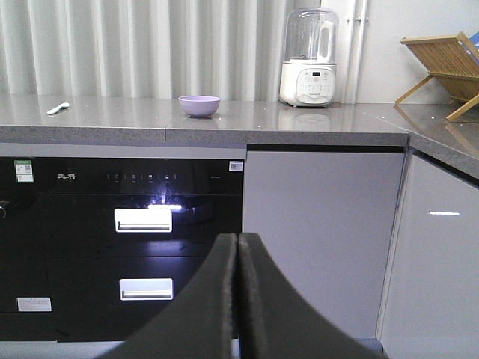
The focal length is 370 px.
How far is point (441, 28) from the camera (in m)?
1.604
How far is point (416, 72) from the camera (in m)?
1.662
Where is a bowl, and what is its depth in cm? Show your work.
Location: (200, 105)
Edges: (181, 106), (218, 106)
Size in the image = 218 - 181 = 37 px
Actual size ≈ 11.8 cm
Depth = focal length · actual size / size in the image = 370 · 11.8 / 37 = 118.0 cm
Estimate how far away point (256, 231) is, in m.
1.140
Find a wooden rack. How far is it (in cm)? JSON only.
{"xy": [443, 63], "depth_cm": 140.4}
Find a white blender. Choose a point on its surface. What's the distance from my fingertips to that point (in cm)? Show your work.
Where the fingertips would meet: pixel (240, 260), depth ≈ 12.0 cm
White blender: pixel (308, 59), depth ≈ 144.4 cm
Forward = object depth - fingertip depth = 144.4 - 12.0 = 132.4 cm
Right of the fingertips ≈ 26.6 cm
Down from the fingertips ≈ -44.9 cm
Total distance = √(forward² + right² + down²) = √(132.4² + 26.6² + (-44.9)²) = 142.3 cm
